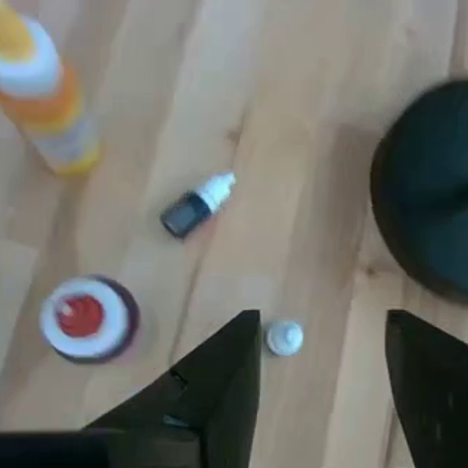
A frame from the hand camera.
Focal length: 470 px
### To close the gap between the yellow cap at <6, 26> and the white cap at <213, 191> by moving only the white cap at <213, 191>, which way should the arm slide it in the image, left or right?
left

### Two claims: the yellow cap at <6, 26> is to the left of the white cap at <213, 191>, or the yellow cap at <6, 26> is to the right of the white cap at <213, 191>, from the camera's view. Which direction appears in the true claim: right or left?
left

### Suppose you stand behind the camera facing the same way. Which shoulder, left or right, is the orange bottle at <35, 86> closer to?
left

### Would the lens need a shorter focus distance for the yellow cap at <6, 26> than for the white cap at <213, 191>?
yes

